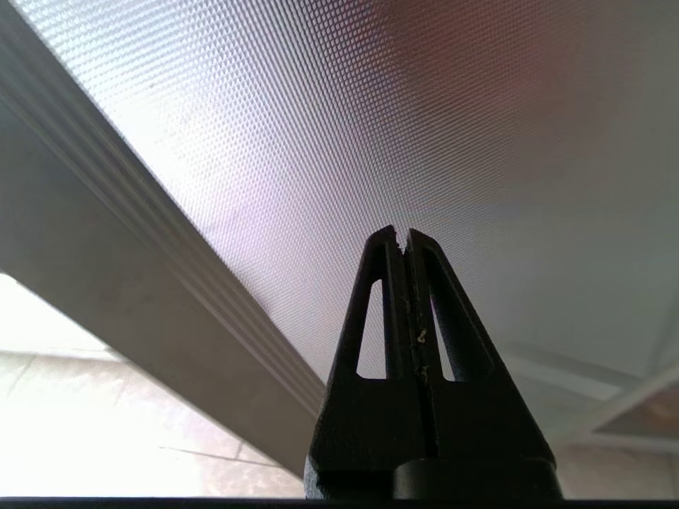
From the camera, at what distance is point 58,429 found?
1696mm

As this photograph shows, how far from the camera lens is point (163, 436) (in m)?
1.53

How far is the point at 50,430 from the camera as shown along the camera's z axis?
5.581 ft

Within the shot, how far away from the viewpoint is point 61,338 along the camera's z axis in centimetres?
177.4

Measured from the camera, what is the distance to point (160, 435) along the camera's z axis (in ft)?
5.06

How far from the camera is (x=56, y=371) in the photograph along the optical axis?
1876 millimetres

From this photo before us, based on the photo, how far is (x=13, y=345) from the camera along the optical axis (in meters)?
1.97

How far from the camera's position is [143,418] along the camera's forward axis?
62.99 inches
